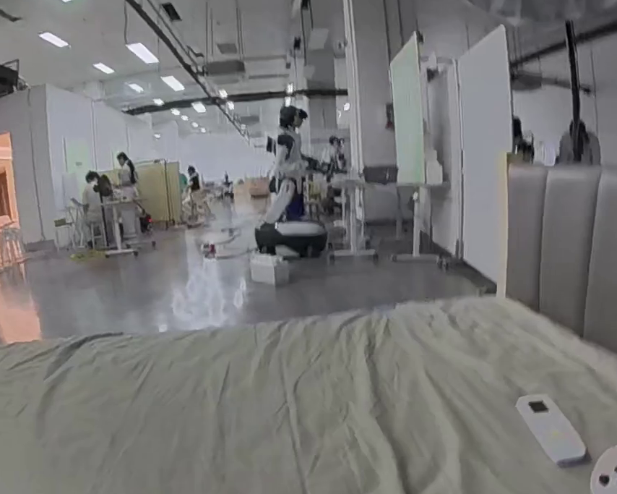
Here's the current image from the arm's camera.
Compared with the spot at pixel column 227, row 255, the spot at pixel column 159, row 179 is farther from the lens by 2.05 m.
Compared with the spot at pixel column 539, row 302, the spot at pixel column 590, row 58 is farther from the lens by 5.79 m.
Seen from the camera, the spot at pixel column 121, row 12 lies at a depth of 5.94 m.
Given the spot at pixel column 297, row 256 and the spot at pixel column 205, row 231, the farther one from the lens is the spot at pixel column 205, row 231.
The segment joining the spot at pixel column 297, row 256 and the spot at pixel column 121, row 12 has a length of 5.52 m.
